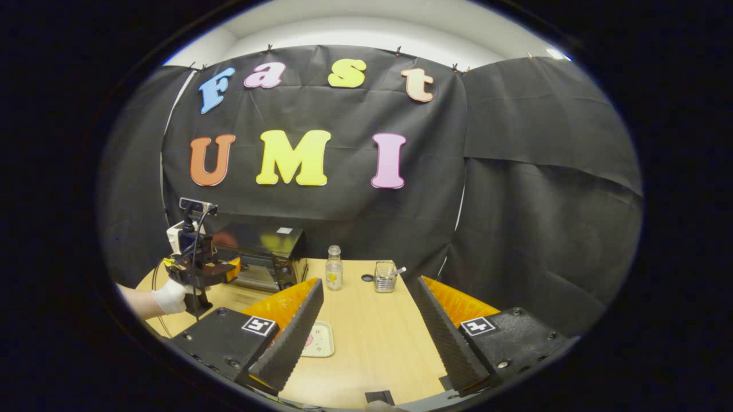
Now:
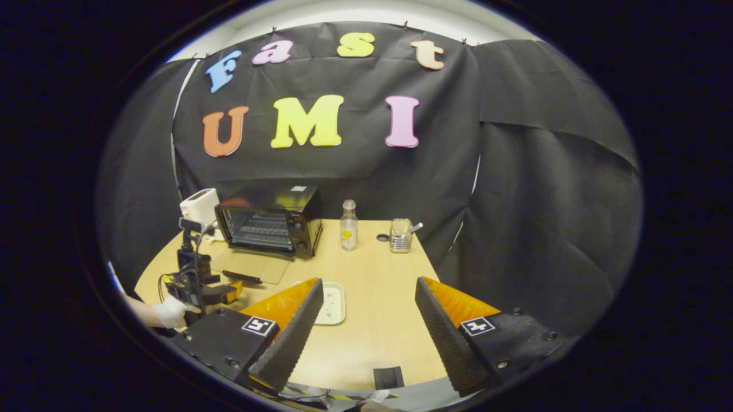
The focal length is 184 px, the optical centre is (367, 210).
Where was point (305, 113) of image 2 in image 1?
[291, 149]
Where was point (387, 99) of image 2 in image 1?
[374, 137]
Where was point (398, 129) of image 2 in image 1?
[384, 169]
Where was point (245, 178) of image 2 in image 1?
[231, 211]
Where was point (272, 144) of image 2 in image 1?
[258, 180]
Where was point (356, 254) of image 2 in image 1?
[341, 294]
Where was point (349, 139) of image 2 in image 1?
[334, 179]
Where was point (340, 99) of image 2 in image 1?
[327, 135]
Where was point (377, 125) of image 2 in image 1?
[363, 164]
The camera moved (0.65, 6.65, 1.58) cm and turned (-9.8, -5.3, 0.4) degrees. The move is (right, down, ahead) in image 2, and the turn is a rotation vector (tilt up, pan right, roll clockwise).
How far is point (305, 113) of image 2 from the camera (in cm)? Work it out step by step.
Match in image 1: (291, 149)
Lens distortion: too large to triangulate
Estimated depth ≈ 73.9 cm
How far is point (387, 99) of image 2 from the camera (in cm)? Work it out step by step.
Match in image 1: (374, 137)
Lens distortion: too large to triangulate
Estimated depth ≈ 73.7 cm
